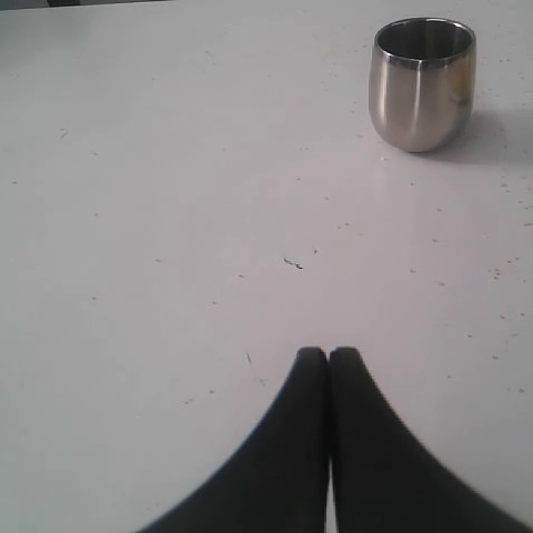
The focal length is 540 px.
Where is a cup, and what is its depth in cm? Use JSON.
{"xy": [423, 67], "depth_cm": 34.6}
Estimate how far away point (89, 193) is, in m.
0.39
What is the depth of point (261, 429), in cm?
8.2
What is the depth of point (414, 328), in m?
0.29
